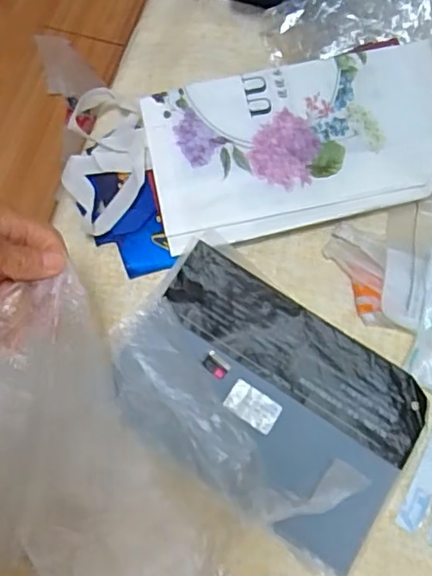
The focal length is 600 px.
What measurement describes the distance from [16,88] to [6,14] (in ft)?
0.642

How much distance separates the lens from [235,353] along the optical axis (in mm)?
597

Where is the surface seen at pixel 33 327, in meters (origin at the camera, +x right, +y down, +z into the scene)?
(-0.129, 0.025, 0.447)

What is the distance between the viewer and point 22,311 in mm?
451

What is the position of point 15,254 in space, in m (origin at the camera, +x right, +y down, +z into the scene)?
(-0.142, -0.026, 0.440)

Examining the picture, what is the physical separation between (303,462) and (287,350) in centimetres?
10.2

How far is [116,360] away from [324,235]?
242 millimetres

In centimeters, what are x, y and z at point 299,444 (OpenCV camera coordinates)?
(8.0, 14.0, 58.1)

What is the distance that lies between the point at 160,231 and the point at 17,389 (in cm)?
23.2

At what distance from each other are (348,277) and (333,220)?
0.060 metres

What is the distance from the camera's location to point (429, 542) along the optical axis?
55.7 centimetres

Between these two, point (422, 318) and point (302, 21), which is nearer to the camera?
point (422, 318)

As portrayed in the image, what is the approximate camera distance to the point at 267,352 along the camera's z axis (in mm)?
595

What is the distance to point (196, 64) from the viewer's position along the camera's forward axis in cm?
66.7

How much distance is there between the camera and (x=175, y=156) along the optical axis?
62.1 cm

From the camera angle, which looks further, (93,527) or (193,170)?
(193,170)

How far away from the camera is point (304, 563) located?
558mm

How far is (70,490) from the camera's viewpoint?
0.558m

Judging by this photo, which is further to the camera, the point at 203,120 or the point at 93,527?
the point at 203,120

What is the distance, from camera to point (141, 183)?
0.621m

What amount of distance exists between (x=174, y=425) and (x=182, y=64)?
39.2cm
